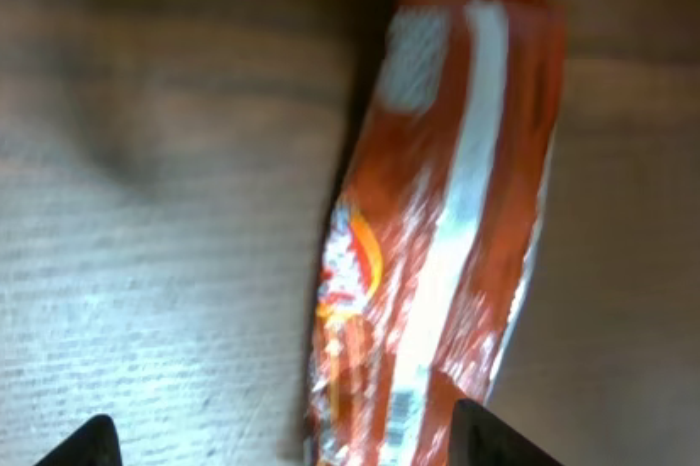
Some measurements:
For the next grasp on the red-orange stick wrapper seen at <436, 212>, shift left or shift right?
I'd say right.
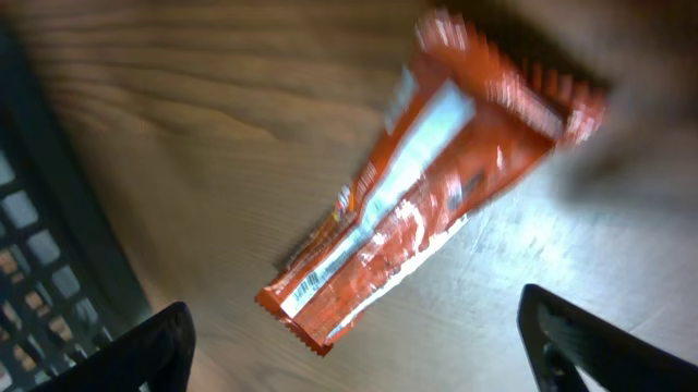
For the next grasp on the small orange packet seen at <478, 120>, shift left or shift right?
I'd say right.
